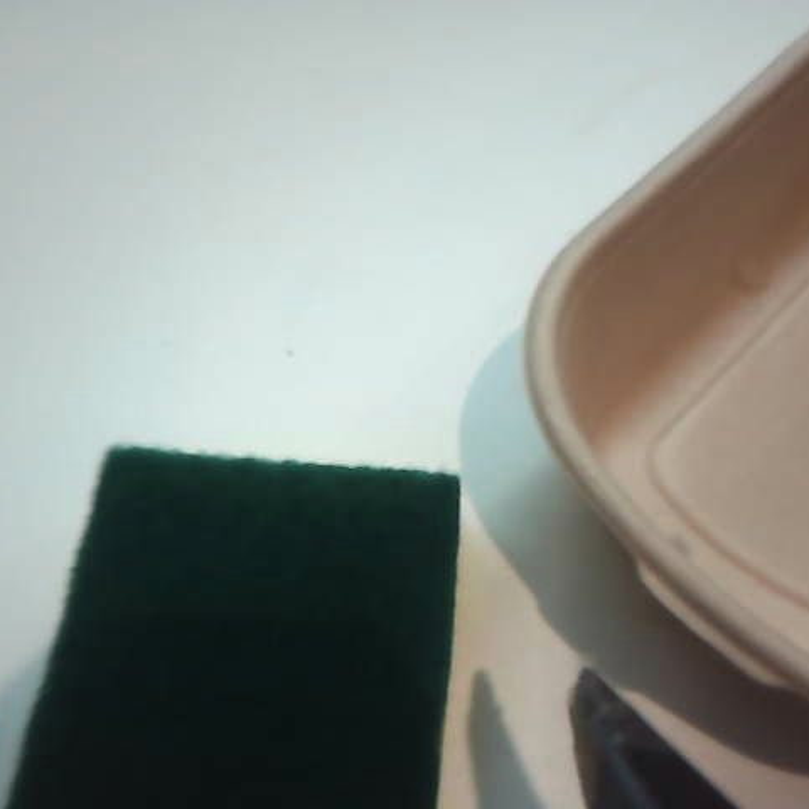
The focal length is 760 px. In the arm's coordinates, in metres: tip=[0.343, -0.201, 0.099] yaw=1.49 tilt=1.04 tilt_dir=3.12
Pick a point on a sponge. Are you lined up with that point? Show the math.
Sponge: pixel (251, 656)
Where the gripper would land if lowered vertically: (311, 748)
Error right in the image ≈ -0.011 m
Error up in the image ≈ 0.014 m
Image right, in the arm's axes = (cos(yaw), sin(yaw)) = (cos(1.49), sin(1.49)) = (0.081, 0.997)
Image up, in the arm's axes = (-sin(yaw), cos(yaw)) = (-0.997, 0.081)
Move = error right · image right + error up · image up = -0.011 · (0.081, 0.997) + 0.014 · (-0.997, 0.081) = (-0.015, -0.010) m
New position = tip + move = (0.343, -0.201) + (-0.015, -0.010) = (0.328, -0.211) m
Length of the move = √((-0.015)² + (-0.010)²) = 0.018 m
Lined up (within 0.02 m)? 0.018 < 0.02, so yes
